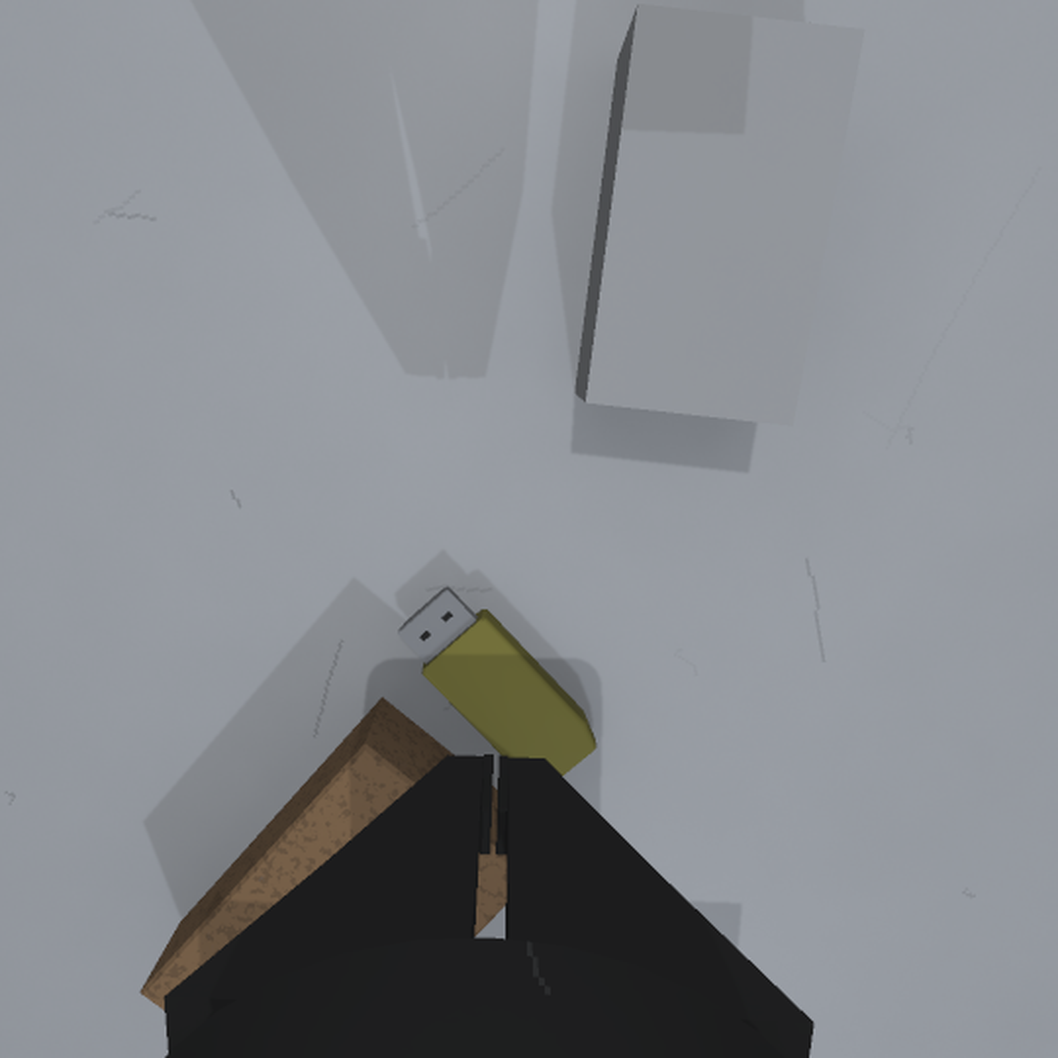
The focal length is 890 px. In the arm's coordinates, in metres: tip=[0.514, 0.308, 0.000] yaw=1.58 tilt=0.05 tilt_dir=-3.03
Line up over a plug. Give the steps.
Plug: pixel (496, 682)
Where the gripper would land: (500, 670)
Offset right in the picture ≈ 0.000 m
Offset up in the picture ≈ -0.003 m
Picture right, in the arm's axes = (cos(yaw), sin(yaw)) = (cos(1.58), sin(1.58)) = (-0.009, 1.000)
Picture up, in the arm's axes = (-sin(yaw), cos(yaw)) = (-1.000, -0.009)
Move = offset right × picture right + offset up × picture up = 0.000 × (-0.009, 1.000) + (-0.003) × (-1.000, -0.009) = (0.003, 0.000) m
New position = tip + move = (0.514, 0.308) + (0.003, 0.000) = (0.517, 0.308) m
Length of the move = √(0.003² + 0.000²) = 0.003 m
Lined up already (within 0.02 m)? 0.003 < 0.02, so yes
